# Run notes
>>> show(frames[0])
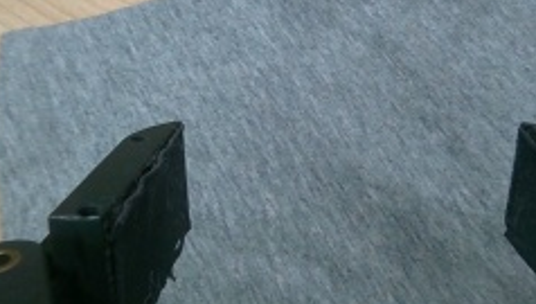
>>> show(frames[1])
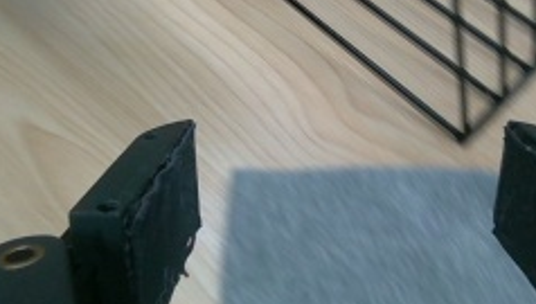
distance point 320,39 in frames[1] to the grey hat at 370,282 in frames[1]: 13 centimetres
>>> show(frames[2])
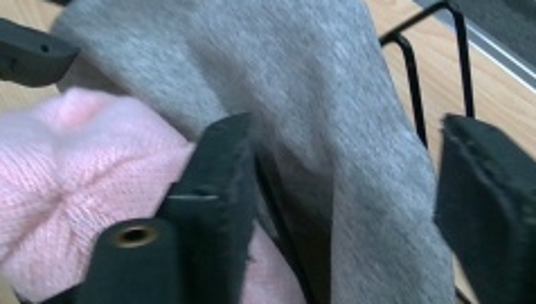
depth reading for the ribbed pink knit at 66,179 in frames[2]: 11 centimetres
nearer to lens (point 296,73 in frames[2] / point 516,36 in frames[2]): point 296,73 in frames[2]
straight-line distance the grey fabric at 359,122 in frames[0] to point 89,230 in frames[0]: 9 centimetres
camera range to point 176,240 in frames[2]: 7 centimetres
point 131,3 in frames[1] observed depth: 28 centimetres
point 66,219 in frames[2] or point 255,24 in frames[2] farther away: point 255,24 in frames[2]
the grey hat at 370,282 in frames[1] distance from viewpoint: 20 centimetres
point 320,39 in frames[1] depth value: 26 centimetres
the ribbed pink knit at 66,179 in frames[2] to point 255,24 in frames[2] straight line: 8 centimetres
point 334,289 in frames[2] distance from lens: 13 centimetres
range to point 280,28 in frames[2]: 15 centimetres
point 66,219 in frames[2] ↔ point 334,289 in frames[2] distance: 7 centimetres
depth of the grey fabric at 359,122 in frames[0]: 14 centimetres
